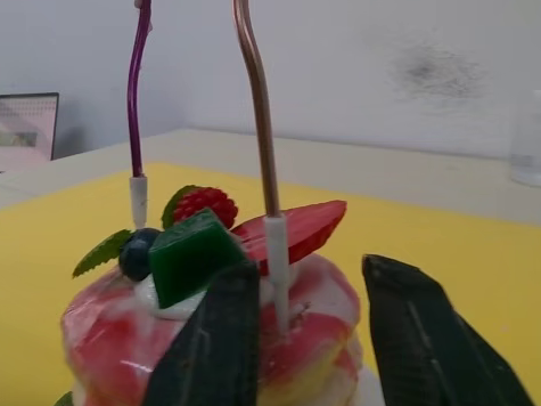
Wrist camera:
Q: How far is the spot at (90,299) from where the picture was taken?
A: 0.120 meters
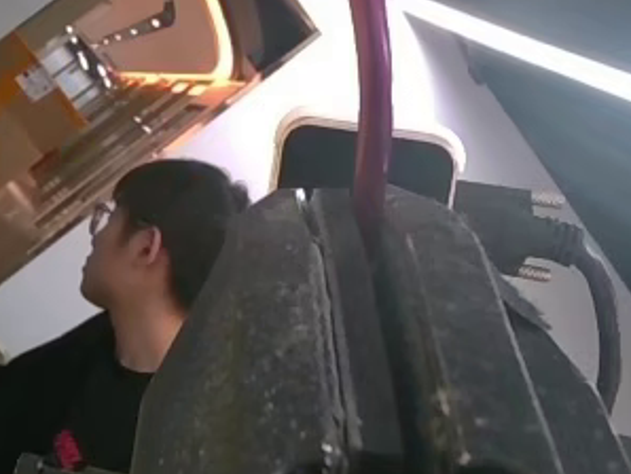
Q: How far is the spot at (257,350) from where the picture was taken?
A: 0.065 meters
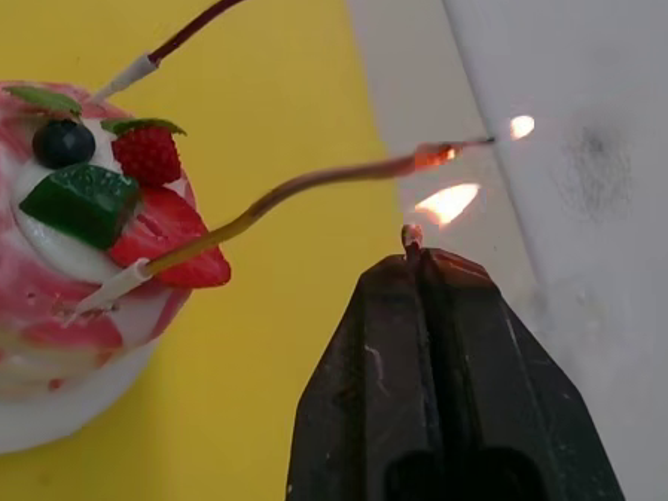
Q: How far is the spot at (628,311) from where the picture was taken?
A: 0.586 meters
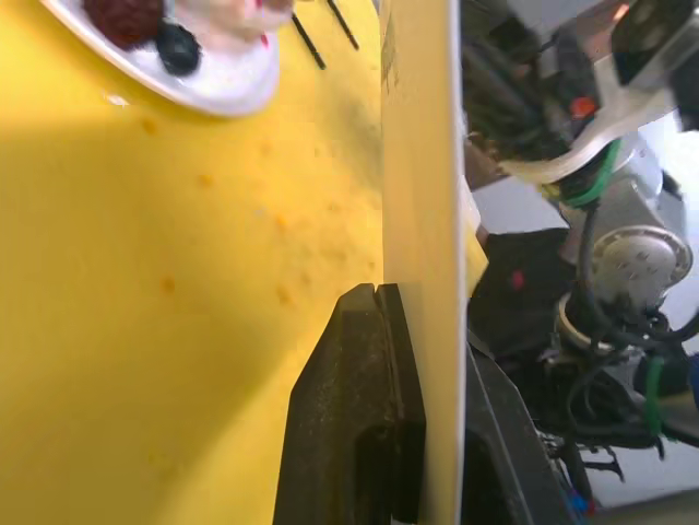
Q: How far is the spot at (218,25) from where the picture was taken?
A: 0.138 meters
